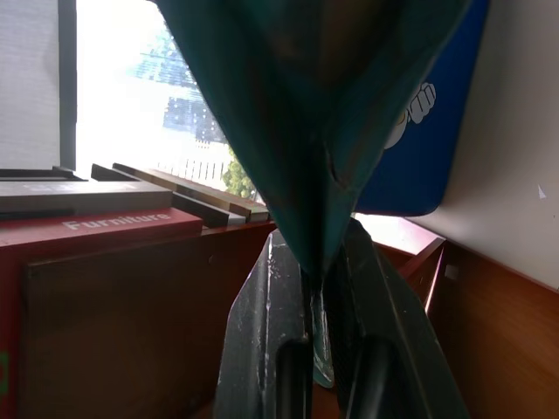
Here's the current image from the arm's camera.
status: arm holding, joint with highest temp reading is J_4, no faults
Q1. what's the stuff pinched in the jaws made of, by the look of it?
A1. thin, flexible material, probably fabric

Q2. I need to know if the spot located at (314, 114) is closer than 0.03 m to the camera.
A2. no

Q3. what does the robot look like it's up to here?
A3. It seems to be picking up or placing a soft item at a wooden box or drawer.

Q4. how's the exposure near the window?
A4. It's blown out there, with bright daylight washing out much of the view outside.

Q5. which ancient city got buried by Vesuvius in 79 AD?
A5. Pompeii was buried by the eruption, along with nearby Herculaneum.

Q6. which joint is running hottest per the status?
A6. The status says J_4 has the highest temp reading.

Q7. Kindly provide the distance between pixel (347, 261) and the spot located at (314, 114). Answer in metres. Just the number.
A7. 0.030

